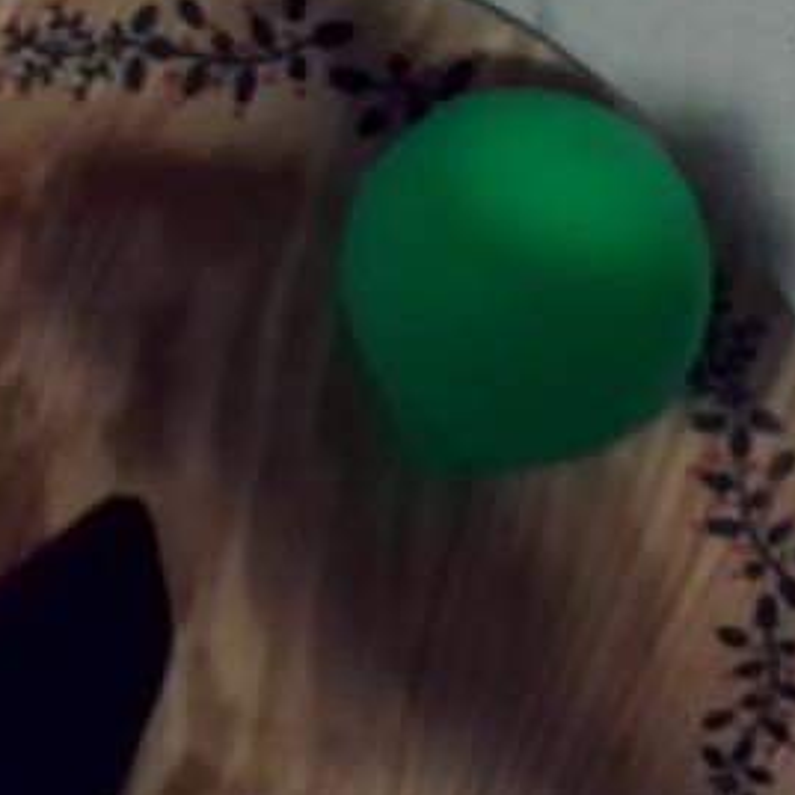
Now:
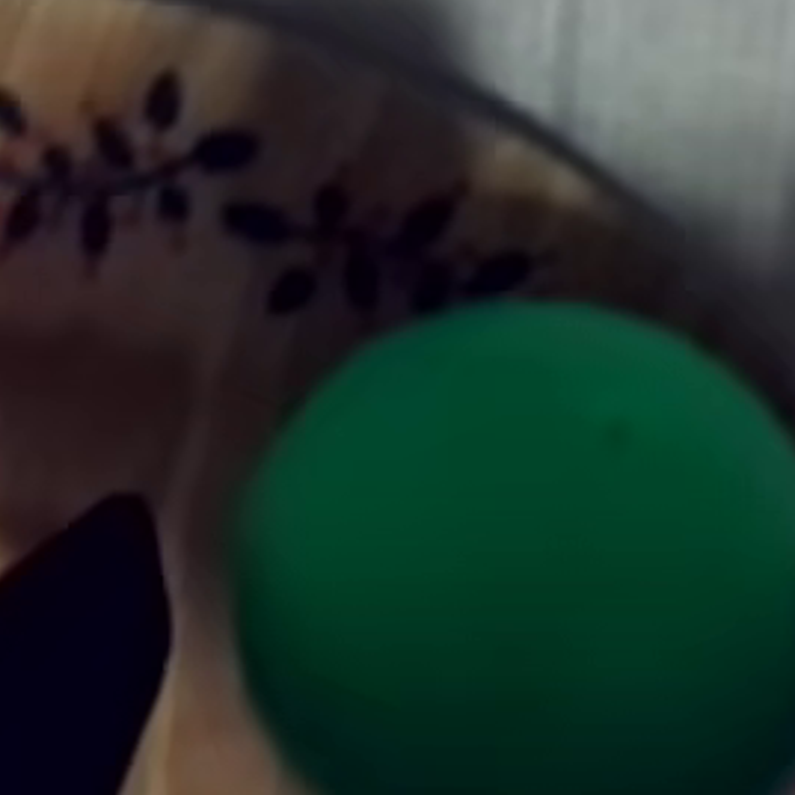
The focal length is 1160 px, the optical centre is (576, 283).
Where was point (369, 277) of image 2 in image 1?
[421, 113]
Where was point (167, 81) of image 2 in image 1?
out of view
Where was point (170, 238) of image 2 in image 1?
[294, 91]
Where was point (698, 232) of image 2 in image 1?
[628, 93]
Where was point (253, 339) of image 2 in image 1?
[344, 158]
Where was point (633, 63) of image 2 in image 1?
out of view
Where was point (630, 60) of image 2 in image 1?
out of view
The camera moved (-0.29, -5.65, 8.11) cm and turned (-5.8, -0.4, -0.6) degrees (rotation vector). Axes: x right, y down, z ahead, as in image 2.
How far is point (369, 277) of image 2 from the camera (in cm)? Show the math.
Match in image 1: (421, 113)
Lens distortion: small
Without the rotation = (421, 113) rotated by (5.8, 0.4, 0.6) degrees = (429, -11)
Disparity in y = -11 - 277 = -288 px
Pixels from centre = -11 - 283 = -294 px
Depth = (focal length * move down - pixels from centre * move ahead) / disparity = (1160 * (-5.65) - (-294) * 8.11) / (-288) = (-6554 - (-2384.34)) / (-288) = -4169.66 / (-288) = 14.5 cm
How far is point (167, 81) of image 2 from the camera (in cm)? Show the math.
Match in image 1: out of view, so can't triangulate
Estimated depth ≈ 13.4 cm
